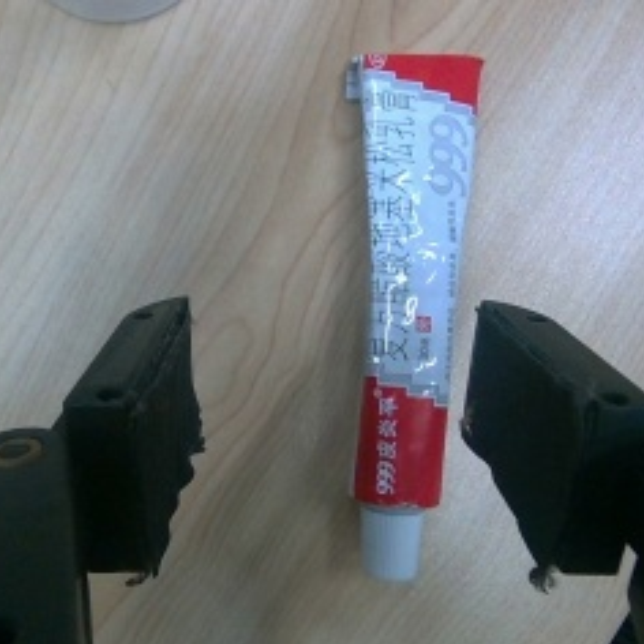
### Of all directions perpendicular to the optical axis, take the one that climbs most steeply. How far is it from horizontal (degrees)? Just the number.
0

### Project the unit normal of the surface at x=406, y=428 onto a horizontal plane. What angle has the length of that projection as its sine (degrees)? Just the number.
11

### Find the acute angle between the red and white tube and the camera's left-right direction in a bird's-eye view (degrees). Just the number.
90

